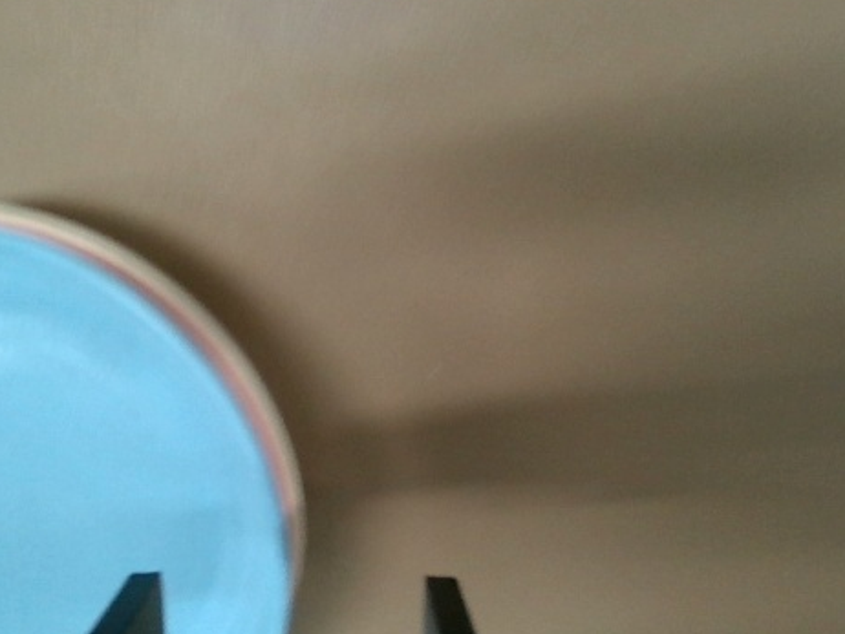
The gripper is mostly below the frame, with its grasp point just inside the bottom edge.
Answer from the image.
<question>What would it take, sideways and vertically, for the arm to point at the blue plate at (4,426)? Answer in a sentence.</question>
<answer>For a straight-on approach to the blue plate at (4,426), shift the end effector 0.102 metres left and 0.028 metres up.</answer>
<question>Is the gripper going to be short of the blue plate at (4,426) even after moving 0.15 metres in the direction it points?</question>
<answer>no</answer>
